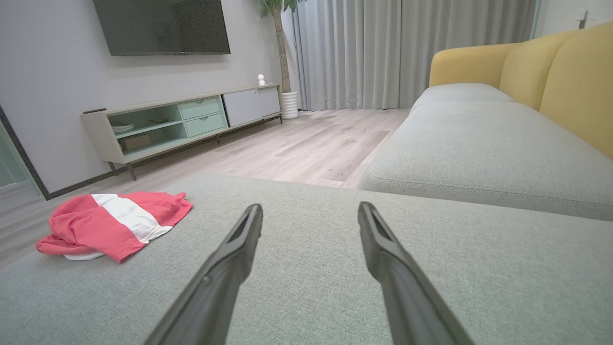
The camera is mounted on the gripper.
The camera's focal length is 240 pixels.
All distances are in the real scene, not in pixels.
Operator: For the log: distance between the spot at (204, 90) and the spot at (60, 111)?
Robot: 1.18 meters
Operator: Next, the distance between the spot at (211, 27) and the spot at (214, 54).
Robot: 0.25 meters
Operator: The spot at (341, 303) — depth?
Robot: 0.21 meters
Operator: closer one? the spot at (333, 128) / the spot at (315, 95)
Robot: the spot at (333, 128)
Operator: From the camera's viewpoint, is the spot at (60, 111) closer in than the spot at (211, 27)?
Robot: yes
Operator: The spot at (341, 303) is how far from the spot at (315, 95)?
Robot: 3.87 meters
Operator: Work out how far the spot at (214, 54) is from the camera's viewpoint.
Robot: 2.44 meters
